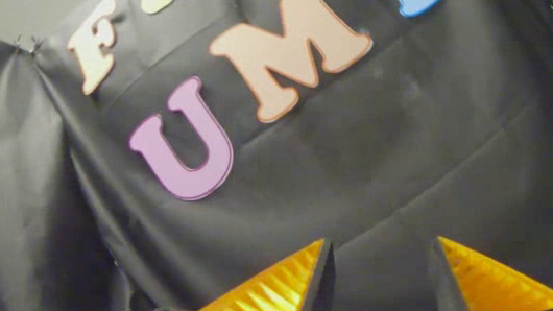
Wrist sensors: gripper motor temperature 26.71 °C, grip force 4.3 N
Which is nearest the camera out of the creased black cloth backdrop at x=395, y=144 and the point at x=177, y=206? The creased black cloth backdrop at x=395, y=144
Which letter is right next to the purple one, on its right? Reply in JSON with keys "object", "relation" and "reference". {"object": "orange letter M", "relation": "next to", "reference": "purple letter U"}
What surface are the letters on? They are on a creased black sheet hung up like a backdrop.
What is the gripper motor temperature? The gripper motor temperature is 26.71 °C.
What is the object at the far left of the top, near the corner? It is a pale peach cutout of the letter F.
